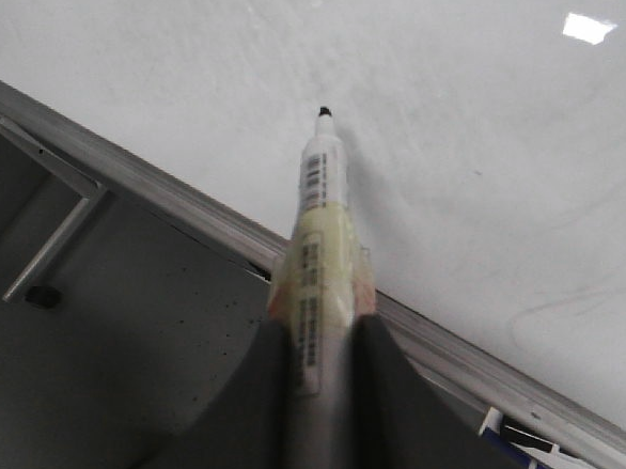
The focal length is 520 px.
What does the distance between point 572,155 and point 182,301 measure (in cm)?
106.2

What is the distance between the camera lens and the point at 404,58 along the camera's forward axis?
7.08 inches

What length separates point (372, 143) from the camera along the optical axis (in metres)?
0.200

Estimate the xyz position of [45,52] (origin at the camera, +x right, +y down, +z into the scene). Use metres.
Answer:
(-0.141, -0.095, 0.275)

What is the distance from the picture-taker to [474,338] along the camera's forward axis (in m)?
0.213

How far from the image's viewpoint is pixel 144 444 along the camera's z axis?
104.7 centimetres

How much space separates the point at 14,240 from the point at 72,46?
1163 mm

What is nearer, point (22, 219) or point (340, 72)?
point (340, 72)

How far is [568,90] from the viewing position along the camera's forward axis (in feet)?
0.519

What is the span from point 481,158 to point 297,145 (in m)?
0.076

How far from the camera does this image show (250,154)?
233 mm

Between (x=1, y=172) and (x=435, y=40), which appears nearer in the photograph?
(x=435, y=40)

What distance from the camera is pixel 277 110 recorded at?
0.216 metres

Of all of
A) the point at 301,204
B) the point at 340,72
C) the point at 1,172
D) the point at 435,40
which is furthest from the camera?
the point at 1,172

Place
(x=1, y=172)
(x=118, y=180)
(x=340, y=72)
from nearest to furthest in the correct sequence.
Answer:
(x=340, y=72), (x=118, y=180), (x=1, y=172)

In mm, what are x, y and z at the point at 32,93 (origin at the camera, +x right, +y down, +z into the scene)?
(-158, -79, 295)

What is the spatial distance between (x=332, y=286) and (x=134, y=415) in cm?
108.2

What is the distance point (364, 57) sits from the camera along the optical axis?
0.614ft

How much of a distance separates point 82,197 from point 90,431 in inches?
19.24

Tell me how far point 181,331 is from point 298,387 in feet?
3.530

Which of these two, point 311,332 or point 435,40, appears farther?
point 435,40

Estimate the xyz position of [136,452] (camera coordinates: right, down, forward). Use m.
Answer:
(-0.344, 0.423, 1.044)

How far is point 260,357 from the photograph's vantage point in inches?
3.81
